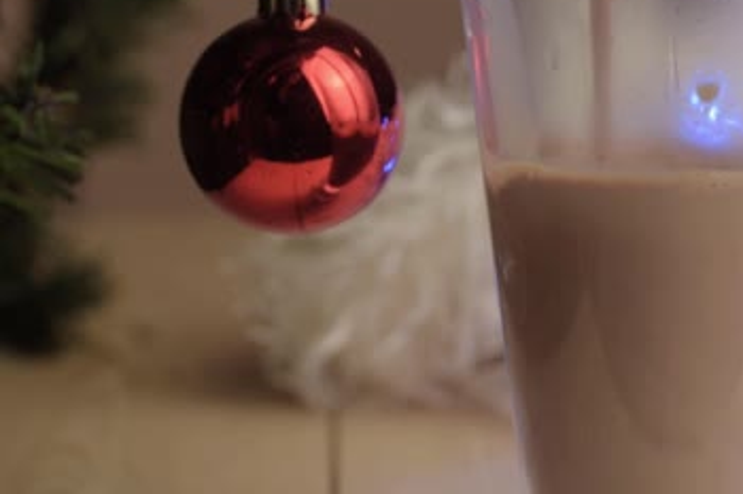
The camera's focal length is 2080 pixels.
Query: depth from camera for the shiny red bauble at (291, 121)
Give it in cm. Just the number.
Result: 47.1
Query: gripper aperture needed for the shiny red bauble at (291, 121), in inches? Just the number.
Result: 2.0
